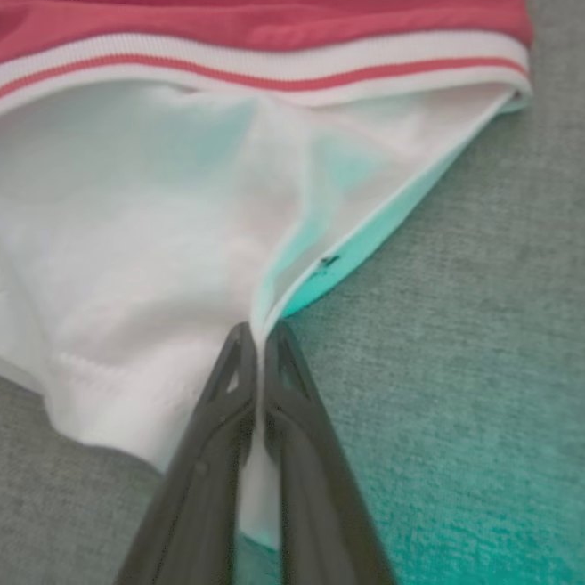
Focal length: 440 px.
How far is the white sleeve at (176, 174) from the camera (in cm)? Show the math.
Actual span: about 7.1 cm
Edges: (85, 86), (307, 301)
Span in the image = sqrt((307 - 85)^2 + (301 - 86)^2) = 309 px
Distance = focal length * actual span / span in the image = 440 * 7.1 / 309 = 10.1 cm
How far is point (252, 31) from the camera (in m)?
0.109
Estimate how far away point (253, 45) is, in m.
0.107
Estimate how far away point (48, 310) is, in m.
0.099
